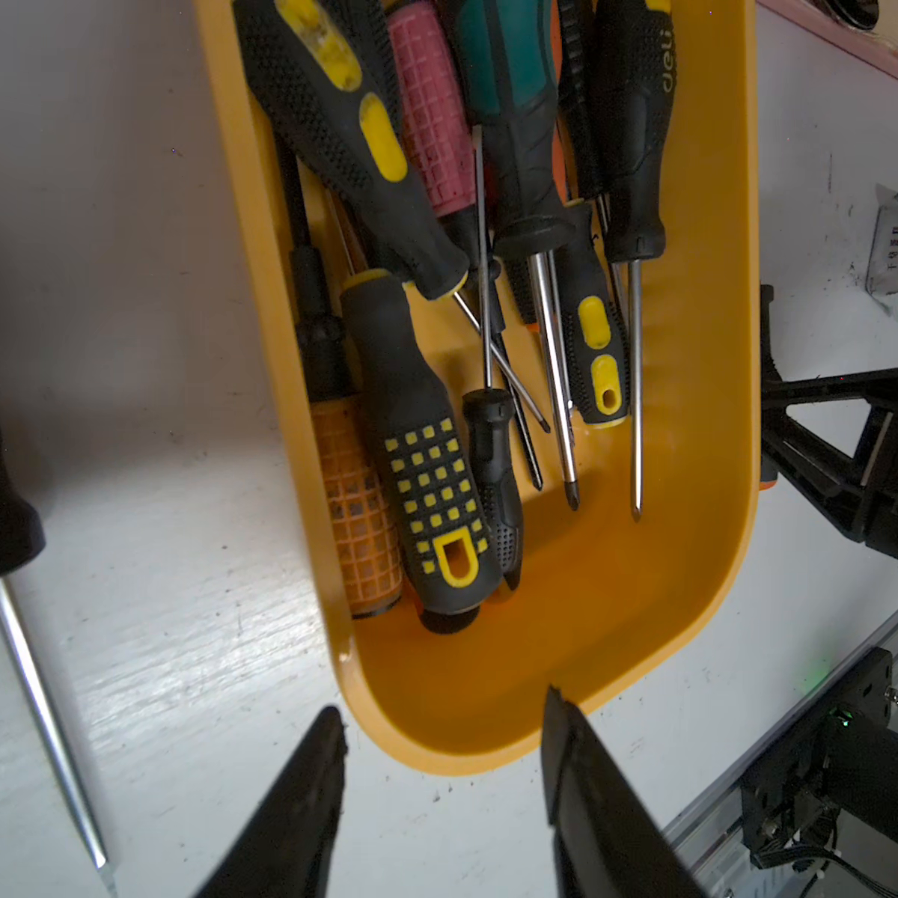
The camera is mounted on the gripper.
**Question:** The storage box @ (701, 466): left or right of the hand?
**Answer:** right

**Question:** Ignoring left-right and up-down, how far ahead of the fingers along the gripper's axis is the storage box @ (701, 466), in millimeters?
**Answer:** 104

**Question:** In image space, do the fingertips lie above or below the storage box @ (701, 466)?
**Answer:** below

